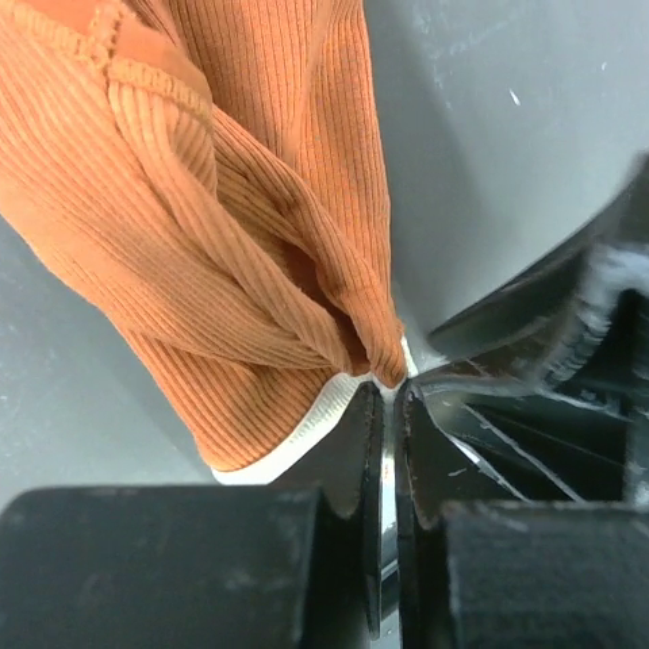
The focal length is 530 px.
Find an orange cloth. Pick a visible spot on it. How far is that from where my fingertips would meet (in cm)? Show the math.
Where the fingertips would meet: pixel (390, 393), depth ≈ 14.9 cm
Orange cloth: pixel (177, 149), depth ≈ 9.5 cm
Ahead = object depth - fingertip depth = 9.5 - 14.9 = -5.4 cm
Right of the fingertips ≈ -3.9 cm
Down from the fingertips ≈ -5.1 cm
Distance = √(ahead² + right² + down²) = √((-5.4)² + (-3.9)² + (-5.1)²) = 8.4 cm
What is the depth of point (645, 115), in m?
0.190
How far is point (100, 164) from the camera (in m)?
0.092
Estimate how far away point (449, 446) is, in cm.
9.6
